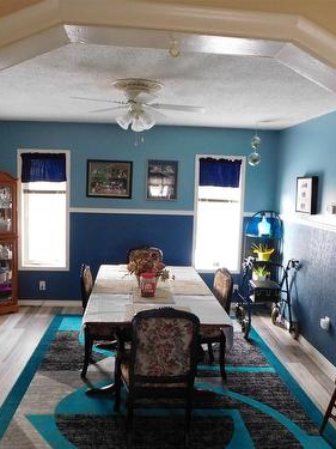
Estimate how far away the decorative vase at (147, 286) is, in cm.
335.9
